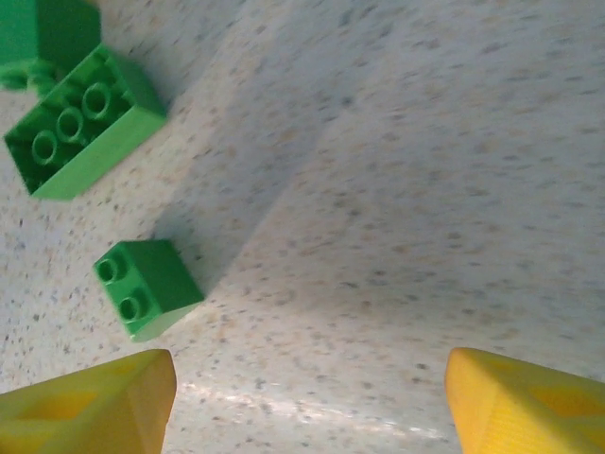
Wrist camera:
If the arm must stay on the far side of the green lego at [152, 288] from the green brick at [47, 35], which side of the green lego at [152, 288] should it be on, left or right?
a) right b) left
a
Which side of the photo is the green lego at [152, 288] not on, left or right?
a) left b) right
b
